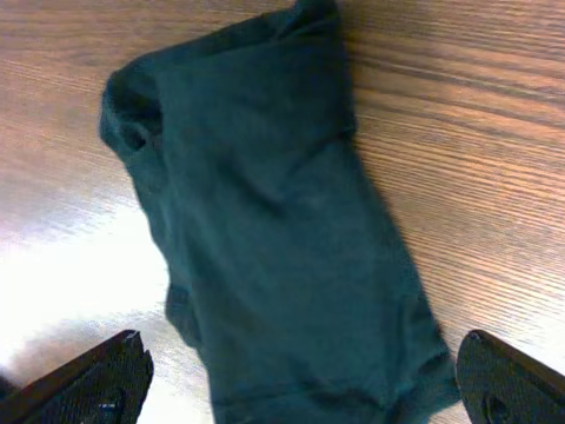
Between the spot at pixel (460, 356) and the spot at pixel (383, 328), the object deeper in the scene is the spot at pixel (383, 328).
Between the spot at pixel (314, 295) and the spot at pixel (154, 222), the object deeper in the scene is the spot at pixel (154, 222).
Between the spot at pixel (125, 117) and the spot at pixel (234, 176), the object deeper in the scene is the spot at pixel (125, 117).
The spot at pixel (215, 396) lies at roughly 0.232 meters from the camera.
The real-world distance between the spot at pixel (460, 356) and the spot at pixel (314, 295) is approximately 0.122 meters.
